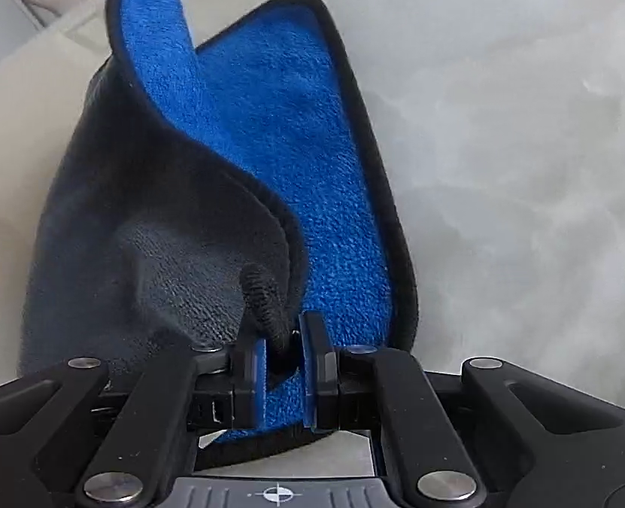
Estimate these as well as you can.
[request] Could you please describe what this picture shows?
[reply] A black robotic gripper is pinching a partly folded blue and dark grey towel on a pale, marbled surface.
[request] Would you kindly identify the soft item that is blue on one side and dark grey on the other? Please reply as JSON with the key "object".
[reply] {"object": "towel"}
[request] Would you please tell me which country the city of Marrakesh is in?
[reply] Morocco
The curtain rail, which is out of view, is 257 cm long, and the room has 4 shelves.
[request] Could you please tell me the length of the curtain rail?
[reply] 257 cm
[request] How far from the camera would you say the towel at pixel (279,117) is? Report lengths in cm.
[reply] 28.8
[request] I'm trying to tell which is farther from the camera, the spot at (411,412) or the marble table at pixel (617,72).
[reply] marble table at pixel (617,72)
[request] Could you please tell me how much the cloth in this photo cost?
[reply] I can't tell from the photo.
